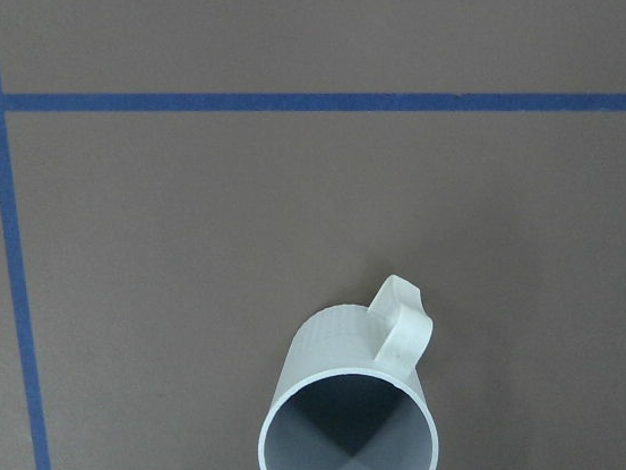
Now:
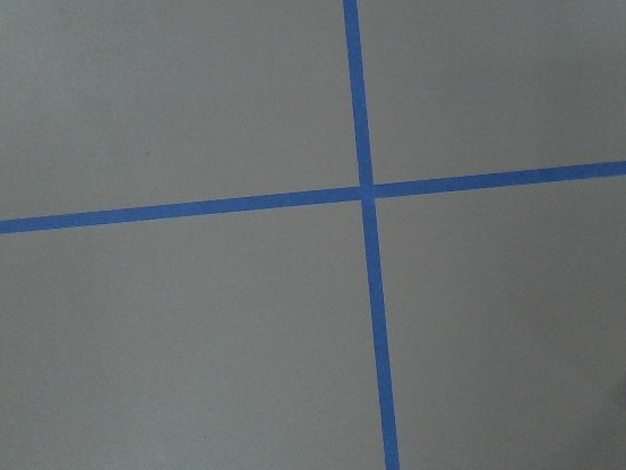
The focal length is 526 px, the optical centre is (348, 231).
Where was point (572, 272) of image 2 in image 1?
[235, 221]
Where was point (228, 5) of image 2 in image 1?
out of view
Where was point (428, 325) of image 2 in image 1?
[70, 267]
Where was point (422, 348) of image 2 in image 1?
[64, 291]
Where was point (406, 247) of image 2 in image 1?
[44, 175]
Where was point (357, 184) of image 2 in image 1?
out of view
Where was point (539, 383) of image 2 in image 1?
[192, 339]
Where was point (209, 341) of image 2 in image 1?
out of view
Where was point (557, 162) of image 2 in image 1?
[225, 87]
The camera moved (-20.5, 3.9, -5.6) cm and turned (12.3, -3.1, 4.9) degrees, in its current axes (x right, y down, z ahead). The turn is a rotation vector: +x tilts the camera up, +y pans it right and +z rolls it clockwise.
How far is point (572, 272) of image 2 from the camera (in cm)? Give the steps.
Same point in image 1: (235, 221)
Lens distortion: small
With the camera's turn undone = (235, 221) rotated by (-12.3, 3.1, -4.9) degrees = (267, 343)
Disparity in x = 267 - 572 = -305 px
Pixels from centre = 267 - 348 = -81 px
Depth = (focal length × move right - pixels from centre × move ahead) / disparity = (526 × (-20.5) - (-81) × (-5.6)) / (-305) = (-10783 - 453.6) / (-305) = -11236.6 / (-305) = 36.8 cm
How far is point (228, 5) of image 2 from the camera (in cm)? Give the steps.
Same point in image 1: out of view, so can't triangulate
Estimated depth ≈ 38.5 cm
